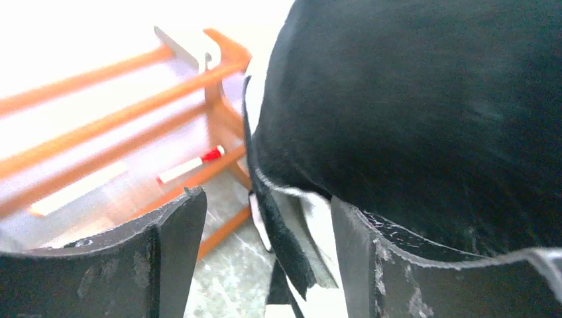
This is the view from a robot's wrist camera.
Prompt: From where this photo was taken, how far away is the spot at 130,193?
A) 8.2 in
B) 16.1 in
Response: B

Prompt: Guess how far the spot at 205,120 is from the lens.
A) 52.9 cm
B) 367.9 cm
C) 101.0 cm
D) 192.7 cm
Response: A

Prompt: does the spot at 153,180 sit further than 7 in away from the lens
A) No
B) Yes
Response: B

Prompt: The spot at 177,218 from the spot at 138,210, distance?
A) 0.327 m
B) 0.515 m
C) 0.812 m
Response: A

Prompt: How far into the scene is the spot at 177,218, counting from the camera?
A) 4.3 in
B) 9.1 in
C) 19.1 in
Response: A

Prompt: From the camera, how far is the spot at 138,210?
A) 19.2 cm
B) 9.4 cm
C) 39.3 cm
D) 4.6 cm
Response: C

